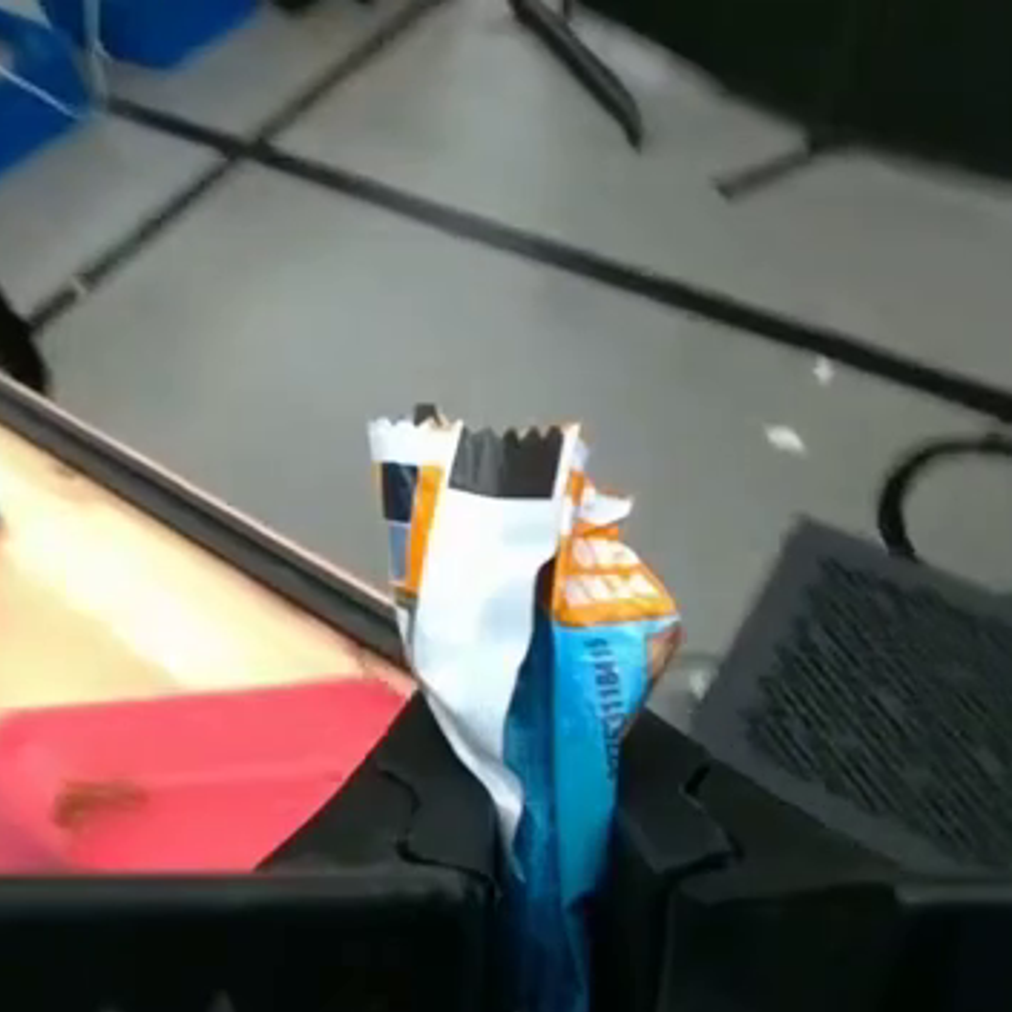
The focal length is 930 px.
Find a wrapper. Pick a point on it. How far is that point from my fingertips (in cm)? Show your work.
Where the fingertips would meet: at (505, 681), depth ≈ 10.9 cm
Wrapper: at (536, 605), depth ≈ 7.9 cm
Forward = object depth - fingertip depth = 7.9 - 10.9 = -3.0 cm
Right of the fingertips ≈ 0.0 cm
Down from the fingertips ≈ -1.2 cm
Total distance = √(forward² + right² + down²) = √((-3.0)² + 0.0² + (-1.2)²) = 3.2 cm
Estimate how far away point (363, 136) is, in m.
2.215
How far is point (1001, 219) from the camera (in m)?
1.760
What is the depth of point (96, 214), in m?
2.174
